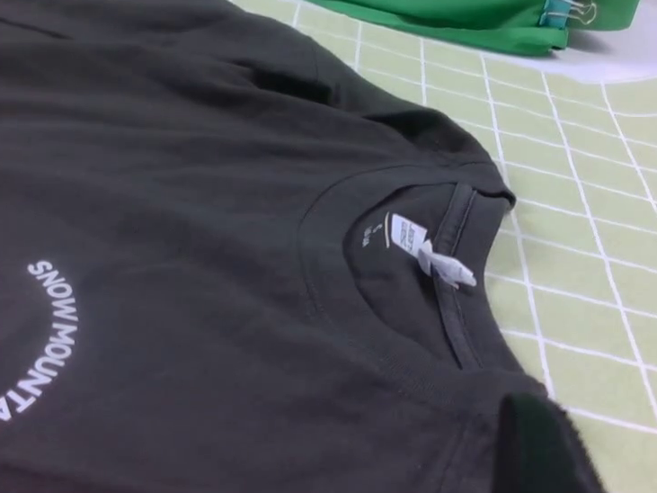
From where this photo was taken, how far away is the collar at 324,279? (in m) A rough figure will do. 0.33 m
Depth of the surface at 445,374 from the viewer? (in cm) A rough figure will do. 31 cm
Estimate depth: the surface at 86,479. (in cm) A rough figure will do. 24 cm
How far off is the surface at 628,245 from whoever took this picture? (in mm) 453 mm
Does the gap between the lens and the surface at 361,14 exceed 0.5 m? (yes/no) Yes
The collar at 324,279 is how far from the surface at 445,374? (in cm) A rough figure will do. 6 cm
